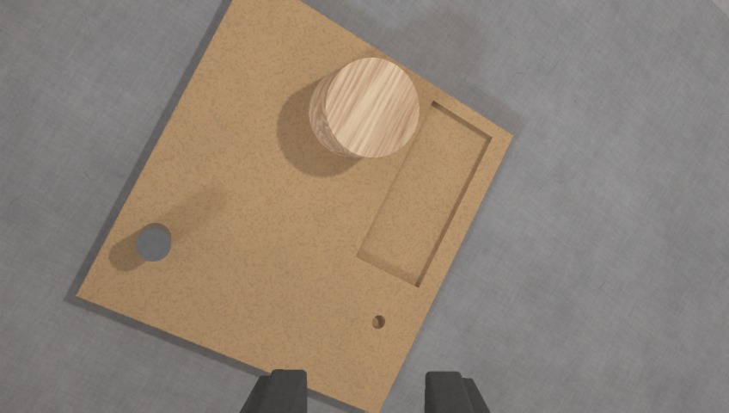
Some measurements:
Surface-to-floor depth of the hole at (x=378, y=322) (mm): 6
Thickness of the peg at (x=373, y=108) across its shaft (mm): 49
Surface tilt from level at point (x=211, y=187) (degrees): 0
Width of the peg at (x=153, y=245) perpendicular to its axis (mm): 15
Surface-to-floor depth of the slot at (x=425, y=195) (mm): 5
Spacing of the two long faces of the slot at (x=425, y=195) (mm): 44
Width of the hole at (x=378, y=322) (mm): 8
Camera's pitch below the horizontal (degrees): 71
